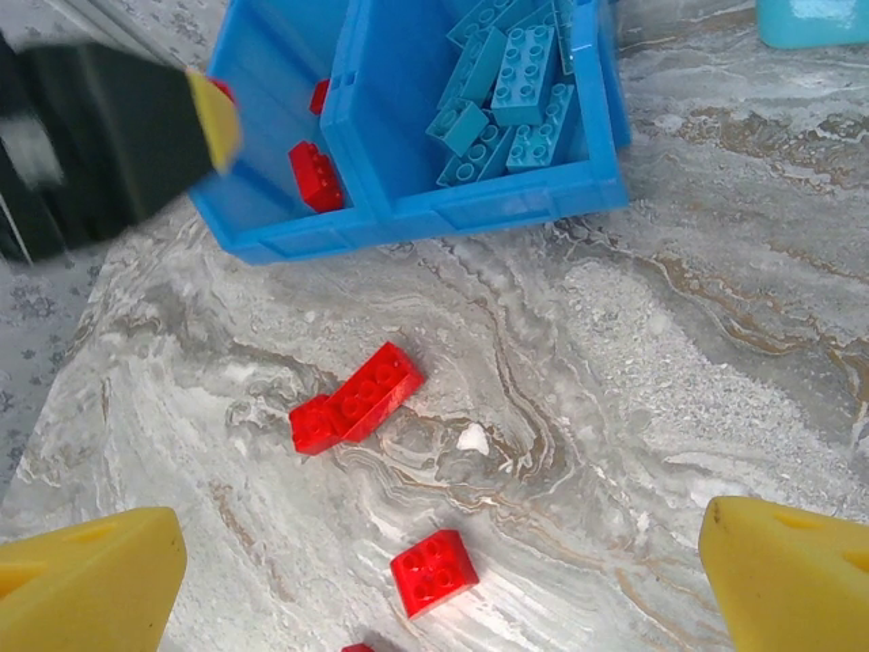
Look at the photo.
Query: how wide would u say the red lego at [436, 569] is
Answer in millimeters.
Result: 44 mm.
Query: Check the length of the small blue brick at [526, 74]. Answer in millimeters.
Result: 68 mm.
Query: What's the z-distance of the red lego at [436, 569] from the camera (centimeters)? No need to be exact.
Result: 29 cm.
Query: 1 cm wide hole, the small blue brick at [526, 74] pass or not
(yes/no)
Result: No.
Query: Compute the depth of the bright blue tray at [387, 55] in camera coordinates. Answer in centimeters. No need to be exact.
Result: 35 cm.
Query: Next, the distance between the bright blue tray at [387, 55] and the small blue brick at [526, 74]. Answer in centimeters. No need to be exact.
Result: 9 cm.
